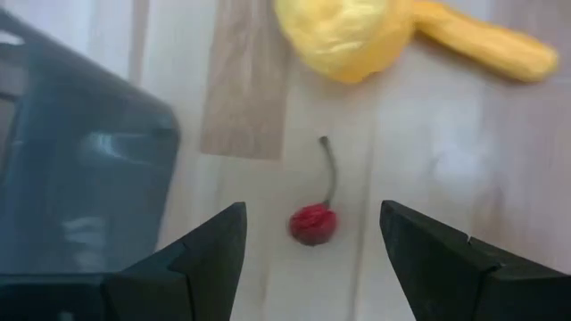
Q1. Sorting the yellow banana @ (486, 45) and the small red cherry @ (312, 221) by pixel x in descending order, which comes first, the small red cherry @ (312, 221) or the yellow banana @ (486, 45)?
A1. the yellow banana

Q2. In standard image coordinates, where y grows downward, which of the yellow banana @ (486, 45) or the small red cherry @ (312, 221) has the smaller y value?
A2. the yellow banana

Q3. If the robot turns its camera a little to the right, does the yellow banana @ (486, 45) move toward the middle of the view?
A3. yes

